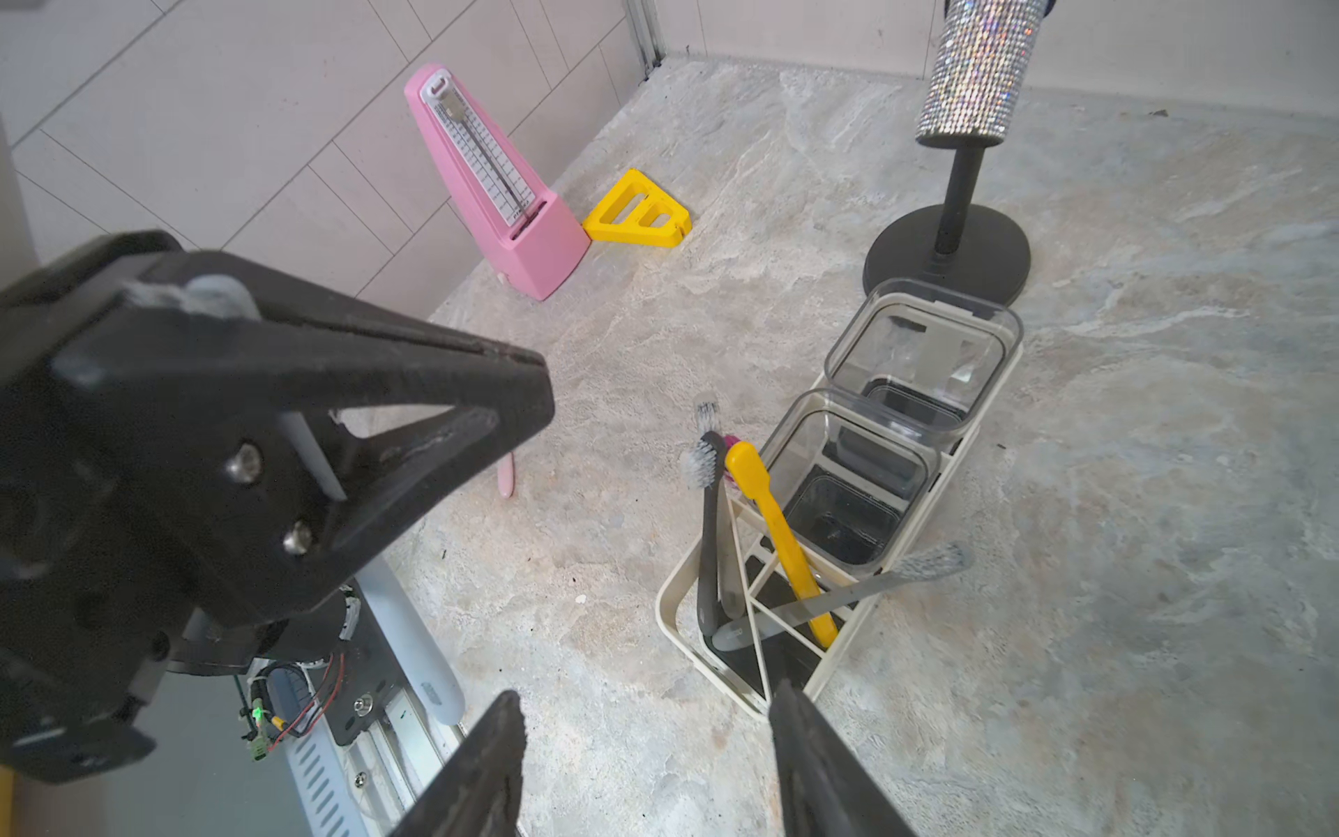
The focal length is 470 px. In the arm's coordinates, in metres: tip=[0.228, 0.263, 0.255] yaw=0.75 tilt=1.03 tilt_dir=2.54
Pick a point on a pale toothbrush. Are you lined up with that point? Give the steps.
Pale toothbrush: at (796, 612)
Going straight down, the gripper lands at: (781, 732)
Error right in the picture: about 0.022 m
Error up in the picture: about 0.049 m
Picture right, in the arm's axes = (cos(yaw), sin(yaw)) = (cos(0.75), sin(0.75)) = (0.732, 0.682)
Picture up, in the arm's axes = (-sin(yaw), cos(yaw)) = (-0.682, 0.732)
Move = error right * picture right + error up * picture up = 0.022 * (0.732, 0.682) + 0.049 * (-0.682, 0.732) = (-0.017, 0.051) m
Goal = tip + move = (0.228, 0.263) + (-0.017, 0.051) = (0.211, 0.314) m
Length of the move = sqrt((-0.017)^2 + 0.051^2) = 0.054 m
Lined up (within 0.02 m)? 0.054 >= 0.02, so no
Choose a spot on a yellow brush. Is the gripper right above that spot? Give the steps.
Yellow brush: at (780, 537)
Going straight down, the gripper lands at: (781, 732)
Error right in the picture: about 0.022 m
Error up in the picture: about 0.069 m
Picture right, in the arm's axes = (cos(yaw), sin(yaw)) = (cos(0.75), sin(0.75)) = (0.732, 0.682)
Picture up, in the arm's axes = (-sin(yaw), cos(yaw)) = (-0.682, 0.732)
Move = error right * picture right + error up * picture up = 0.022 * (0.732, 0.682) + 0.069 * (-0.682, 0.732) = (-0.031, 0.066) m
Goal = tip + move = (0.228, 0.263) + (-0.031, 0.066) = (0.197, 0.329) m
Length of the move = sqrt((-0.031)^2 + 0.066^2) = 0.073 m
Lined up (within 0.02 m)? 0.073 >= 0.02, so no
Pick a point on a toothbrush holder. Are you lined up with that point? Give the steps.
Toothbrush holder: at (673, 616)
Going straight down, the gripper lands at: (781, 732)
Error right in the picture: about -0.038 m
Error up in the picture: about 0.047 m
Picture right, in the arm's axes = (cos(yaw), sin(yaw)) = (cos(0.75), sin(0.75)) = (0.732, 0.682)
Picture up, in the arm's axes = (-sin(yaw), cos(yaw)) = (-0.682, 0.732)
Move = error right * picture right + error up * picture up = -0.038 * (0.732, 0.682) + 0.047 * (-0.682, 0.732) = (-0.060, 0.008) m
Goal = tip + move = (0.228, 0.263) + (-0.060, 0.008) = (0.168, 0.271) m
Length of the move = sqrt((-0.060)^2 + 0.008^2) = 0.061 m
Lined up (within 0.02 m)? 0.061 >= 0.02, so no
